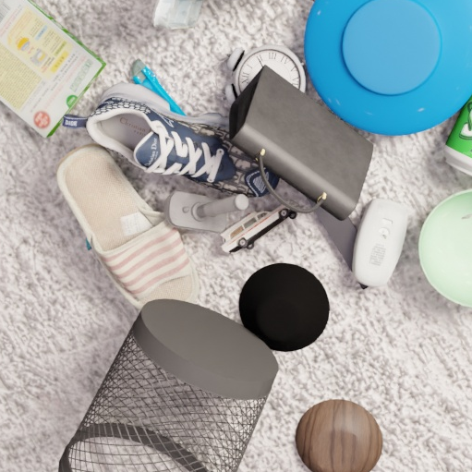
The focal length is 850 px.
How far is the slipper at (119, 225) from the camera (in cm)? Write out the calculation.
Edges: (78, 148), (189, 301)
Actual size across the line of sight ≈ 24.8 cm
Apparent size = √((189 − 78)² + (301 − 148)²) = 189 px
Distance = focal length × actual size / apparent size = 850 × 24.8 / 189 = 111.5 cm
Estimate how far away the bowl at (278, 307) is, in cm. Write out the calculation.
Edges: (238, 307), (329, 307)
Actual size across the line of sight ≈ 12.0 cm
Apparent size = 329 − 238 = 91 px
Distance = focal length × actual size / apparent size = 850 × 12.0 / 91 = 112.1 cm
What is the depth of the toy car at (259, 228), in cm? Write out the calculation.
Edges: (222, 251), (287, 208)
Actual size across the line of sight ≈ 10.3 cm
Apparent size = √((287 − 222)² + (251 − 208)²) = 78 px
Distance = focal length × actual size / apparent size = 850 × 10.3 / 78 = 112.2 cm
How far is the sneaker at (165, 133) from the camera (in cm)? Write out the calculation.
Edges: (65, 115), (267, 190)
Actual size across the line of sight ≈ 26.9 cm
Apparent size = √((267 − 65)² + (190 − 115)²) = 215 px
Distance = focal length × actual size / apparent size = 850 × 26.9 / 215 = 106.3 cm
